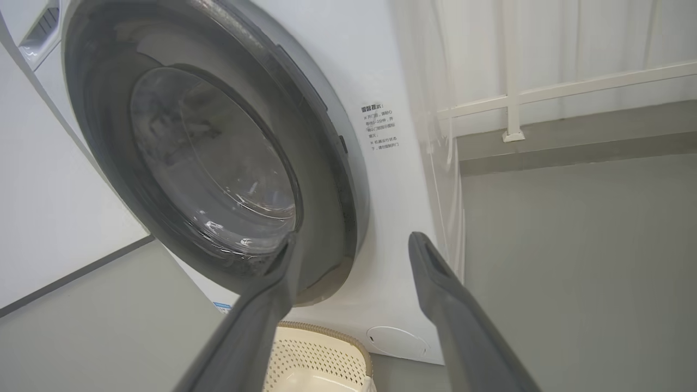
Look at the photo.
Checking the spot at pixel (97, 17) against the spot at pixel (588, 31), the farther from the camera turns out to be the spot at pixel (588, 31).
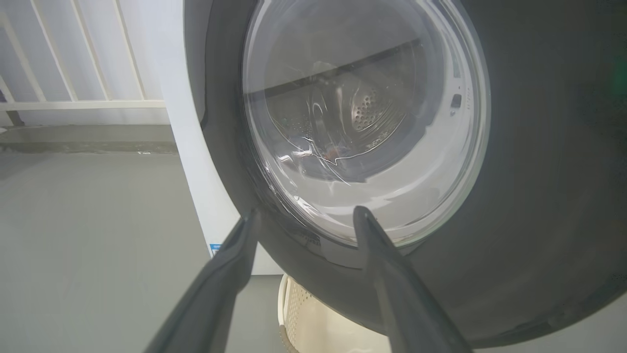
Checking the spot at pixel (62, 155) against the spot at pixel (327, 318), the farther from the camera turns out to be the spot at pixel (62, 155).
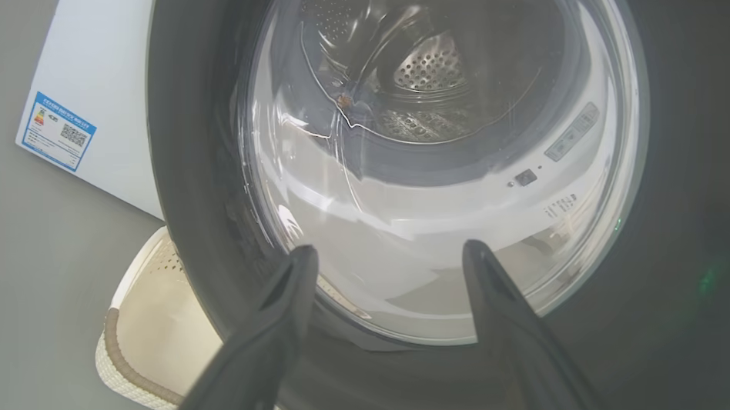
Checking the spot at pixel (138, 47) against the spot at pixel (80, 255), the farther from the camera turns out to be the spot at pixel (80, 255).
